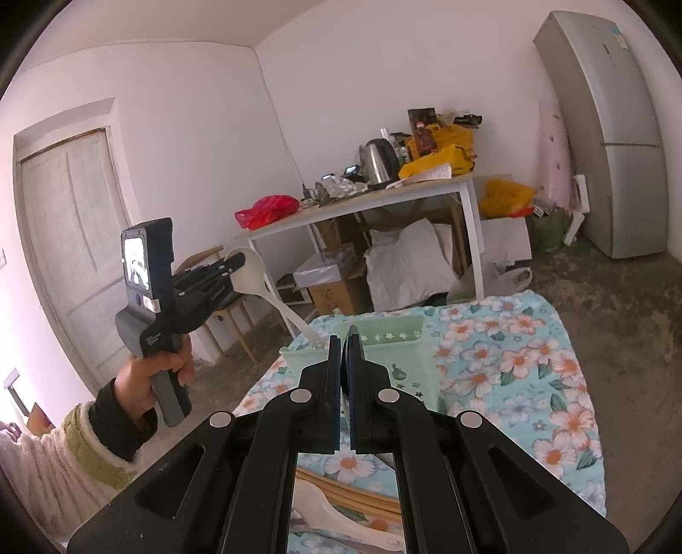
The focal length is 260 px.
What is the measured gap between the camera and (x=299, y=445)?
67 millimetres

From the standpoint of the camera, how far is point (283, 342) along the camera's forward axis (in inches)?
62.90

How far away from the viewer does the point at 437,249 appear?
144.2 cm

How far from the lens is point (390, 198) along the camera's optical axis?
0.895 metres

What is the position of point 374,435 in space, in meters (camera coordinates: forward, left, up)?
(0.066, -0.008, -0.045)

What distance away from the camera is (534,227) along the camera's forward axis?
1.381m

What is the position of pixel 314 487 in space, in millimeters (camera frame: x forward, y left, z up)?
(233, 40, -241)

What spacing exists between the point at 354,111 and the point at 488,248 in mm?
1564

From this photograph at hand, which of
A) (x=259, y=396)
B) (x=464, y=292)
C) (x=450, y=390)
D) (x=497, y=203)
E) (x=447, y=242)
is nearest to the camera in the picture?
(x=450, y=390)

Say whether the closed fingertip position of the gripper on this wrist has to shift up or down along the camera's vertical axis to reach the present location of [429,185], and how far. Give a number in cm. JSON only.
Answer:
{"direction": "up", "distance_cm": 33.9}

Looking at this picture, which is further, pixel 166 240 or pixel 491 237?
pixel 491 237

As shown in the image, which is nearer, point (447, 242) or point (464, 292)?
point (464, 292)

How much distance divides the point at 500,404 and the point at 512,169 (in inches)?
78.49

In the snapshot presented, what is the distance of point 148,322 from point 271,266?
202.2 centimetres

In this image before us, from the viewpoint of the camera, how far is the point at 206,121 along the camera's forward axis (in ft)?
5.229

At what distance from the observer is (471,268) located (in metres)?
1.381

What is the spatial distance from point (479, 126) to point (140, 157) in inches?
94.96

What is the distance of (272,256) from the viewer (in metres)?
2.159

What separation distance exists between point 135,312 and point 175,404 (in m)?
0.105

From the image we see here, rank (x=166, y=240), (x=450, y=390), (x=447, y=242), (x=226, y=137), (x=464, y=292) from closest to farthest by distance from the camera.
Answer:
(x=166, y=240)
(x=450, y=390)
(x=464, y=292)
(x=447, y=242)
(x=226, y=137)

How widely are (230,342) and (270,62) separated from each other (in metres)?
2.733

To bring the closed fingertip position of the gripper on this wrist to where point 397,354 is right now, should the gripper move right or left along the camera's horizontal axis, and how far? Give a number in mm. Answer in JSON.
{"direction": "right", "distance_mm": 50}

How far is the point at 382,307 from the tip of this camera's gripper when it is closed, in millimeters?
1421

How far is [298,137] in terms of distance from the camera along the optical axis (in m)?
2.275

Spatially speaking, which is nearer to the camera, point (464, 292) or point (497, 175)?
point (464, 292)

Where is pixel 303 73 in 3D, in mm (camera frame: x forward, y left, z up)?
(1907, 432, 1978)

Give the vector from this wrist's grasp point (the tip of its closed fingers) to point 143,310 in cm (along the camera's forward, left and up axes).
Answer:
(5.0, 18.3, 0.9)
